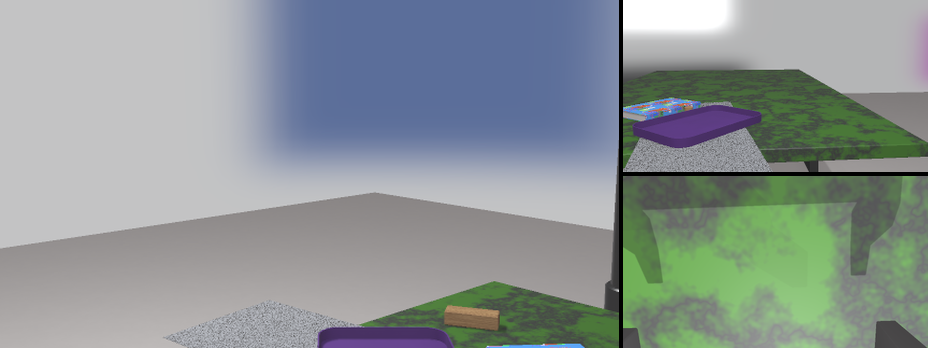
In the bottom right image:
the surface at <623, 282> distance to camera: 0.138 meters
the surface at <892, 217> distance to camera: 0.129 meters
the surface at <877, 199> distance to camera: 0.127 meters
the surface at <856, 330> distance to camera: 0.144 meters
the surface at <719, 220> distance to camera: 0.130 meters
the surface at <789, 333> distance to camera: 0.145 meters
